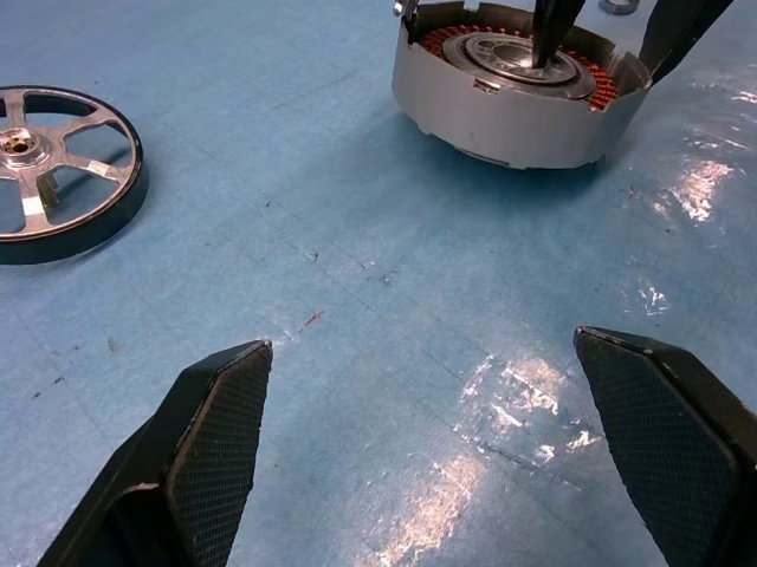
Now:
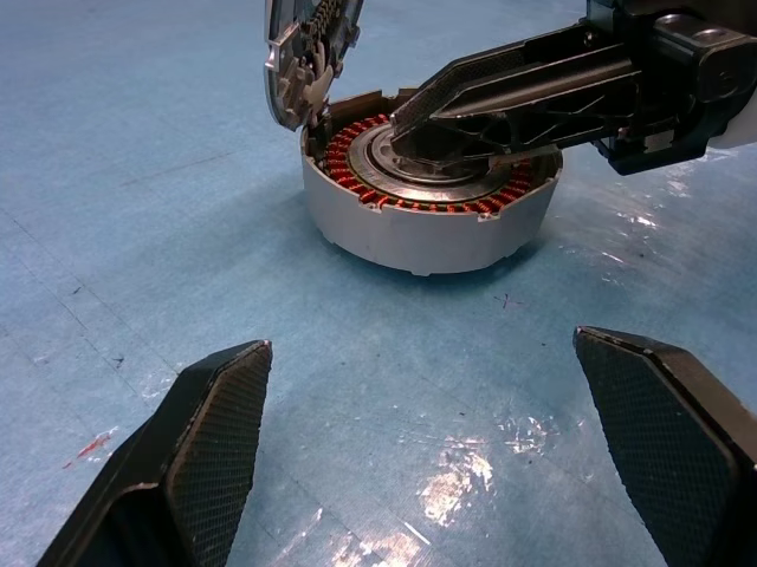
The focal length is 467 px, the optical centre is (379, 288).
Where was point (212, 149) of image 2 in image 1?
[342, 67]
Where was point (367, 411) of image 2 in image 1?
[519, 289]
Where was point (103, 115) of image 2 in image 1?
[239, 43]
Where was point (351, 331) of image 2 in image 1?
[496, 225]
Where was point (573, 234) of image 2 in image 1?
[695, 124]
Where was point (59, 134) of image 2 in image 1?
[209, 66]
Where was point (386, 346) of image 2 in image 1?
[527, 236]
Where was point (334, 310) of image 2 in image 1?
[479, 208]
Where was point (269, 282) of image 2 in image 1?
[419, 187]
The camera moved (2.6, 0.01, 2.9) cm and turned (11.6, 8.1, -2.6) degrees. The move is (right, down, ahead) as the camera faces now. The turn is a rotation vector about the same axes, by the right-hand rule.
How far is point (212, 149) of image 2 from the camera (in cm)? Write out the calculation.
Match in image 1: (342, 67)
Lens distortion: small
Without the rotation = (342, 67) rotated by (-11.6, -8.1, 2.6) degrees = (287, 168)
Parallax in x = 287 - 212 = 75 px
Pixels from centre = 287 - 379 = -92 px
Depth = (focal length * move right - pixels from centre * move ahead) / parallax = (467 * 2.6 - (-92) * 2.9) / 75 = (1214.2 - (-266.8)) / 75 = 1481 / 75 = 19.7 cm
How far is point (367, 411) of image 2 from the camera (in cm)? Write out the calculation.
Match in image 1: (519, 289)
Lens distortion: small
Without the rotation = (519, 289) rotated by (-11.6, -8.1, 2.6) degrees = (449, 388)
Parallax in x = 449 - 367 = 82 px
Pixels from centre = 449 - 379 = 70 px
Depth = (focal length * move right - pixels from centre * move ahead) / parallax = (467 * 2.6 - 70 * 2.9) / 82 = (1214.2 - 203) / 82 = 1011.2 / 82 = 12.3 cm
